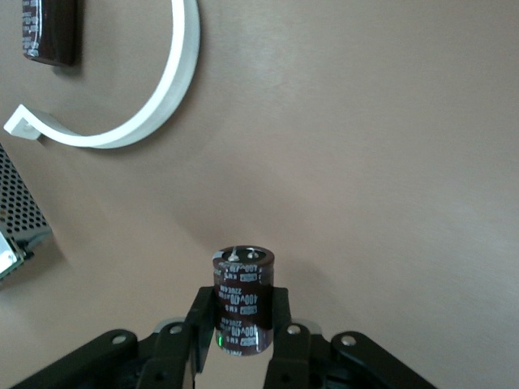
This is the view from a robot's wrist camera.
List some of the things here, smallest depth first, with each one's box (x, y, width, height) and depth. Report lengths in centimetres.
- white curved plastic part: [4, 0, 196, 148]; 23.7 cm
- perforated metal power supply: [0, 144, 52, 137]; 25.2 cm

